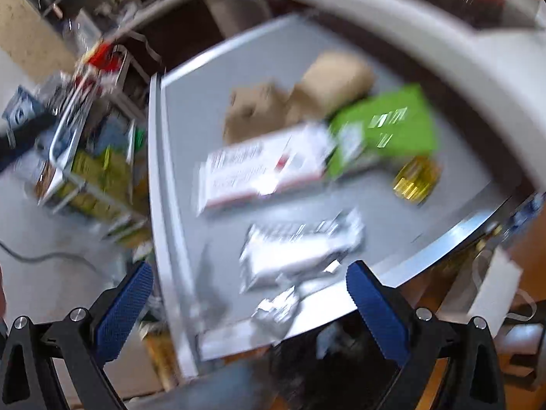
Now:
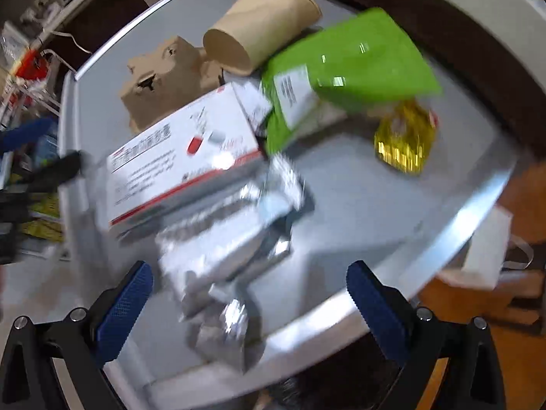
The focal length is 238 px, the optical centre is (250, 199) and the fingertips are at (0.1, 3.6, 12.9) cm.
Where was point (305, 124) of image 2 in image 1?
[353, 163]
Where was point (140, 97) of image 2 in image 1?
[239, 120]
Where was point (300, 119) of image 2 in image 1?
[352, 160]
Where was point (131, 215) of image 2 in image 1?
[225, 204]
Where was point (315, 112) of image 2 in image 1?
[361, 156]
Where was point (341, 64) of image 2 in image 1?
[384, 128]
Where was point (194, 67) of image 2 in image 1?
[282, 105]
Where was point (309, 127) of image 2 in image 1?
[356, 165]
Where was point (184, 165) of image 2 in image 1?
[271, 177]
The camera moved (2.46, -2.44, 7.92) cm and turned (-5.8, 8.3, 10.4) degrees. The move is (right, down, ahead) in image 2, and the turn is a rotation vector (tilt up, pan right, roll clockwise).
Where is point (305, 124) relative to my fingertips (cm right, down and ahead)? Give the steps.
In image 1: (353, 163)
Lens distortion: small
Without the rotation = (353, 163) rotated by (5.8, -8.3, -10.4) degrees = (306, 126)
Parallax in y = 126 − 124 = 2 px, too small to triangulate
Estimated depth ≈ 12.8 cm
Right of the camera ≈ 3.1 cm
Down from the camera ≈ -4.3 cm
Offset = (right, down, depth) − fingertips = (3.1, -4.3, 12.8) − (0.1, 3.6, 12.9) = (3.0, -7.9, -0.1) cm
If I closed now, would that point be between the fingertips? no
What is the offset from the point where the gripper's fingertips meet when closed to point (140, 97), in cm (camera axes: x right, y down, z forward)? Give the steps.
In image 1: (239, 120)
Lens distortion: too large to triangulate
Estimated depth ≈ 17.4 cm
Right of the camera ≈ -9.5 cm
Down from the camera ≈ -8.7 cm
Offset = (right, down, depth) − fingertips = (-9.5, -8.7, 17.4) − (0.1, 3.6, 12.9) = (-9.6, -12.3, 4.5) cm
If I closed now, would that point be between the fingertips? no
